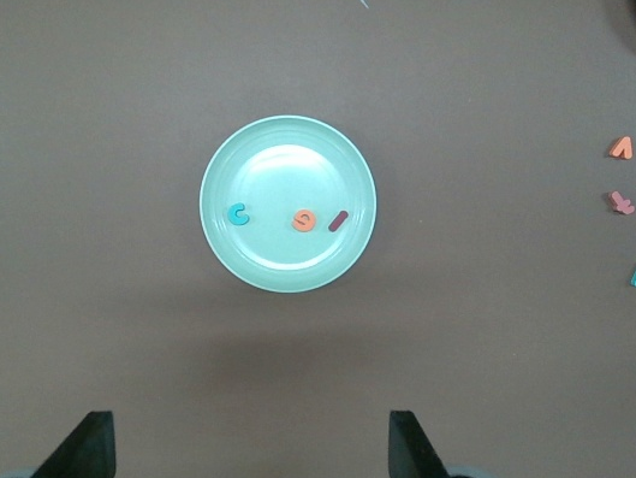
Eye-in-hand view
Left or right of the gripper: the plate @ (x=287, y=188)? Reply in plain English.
Pretty sure it's right.
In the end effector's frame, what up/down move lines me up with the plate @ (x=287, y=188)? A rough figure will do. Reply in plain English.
Shift 9 cm up.
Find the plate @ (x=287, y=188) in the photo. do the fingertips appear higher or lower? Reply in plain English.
In the photo, the fingertips appear lower than the plate @ (x=287, y=188).
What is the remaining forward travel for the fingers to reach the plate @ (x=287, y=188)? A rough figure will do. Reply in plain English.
38 cm forward.
